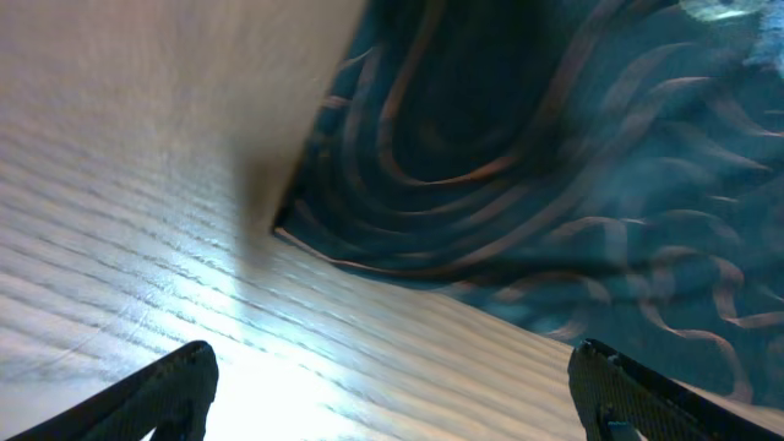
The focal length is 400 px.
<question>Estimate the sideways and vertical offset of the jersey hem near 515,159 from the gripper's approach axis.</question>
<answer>You'd move 5.0 cm to the right and 2.2 cm up.</answer>
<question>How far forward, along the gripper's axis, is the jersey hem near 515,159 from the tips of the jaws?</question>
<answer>8.8 cm or so.</answer>
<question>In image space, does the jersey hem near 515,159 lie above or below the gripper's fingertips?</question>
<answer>In the camera image, the jersey hem near 515,159 is above the gripper's fingertips.</answer>
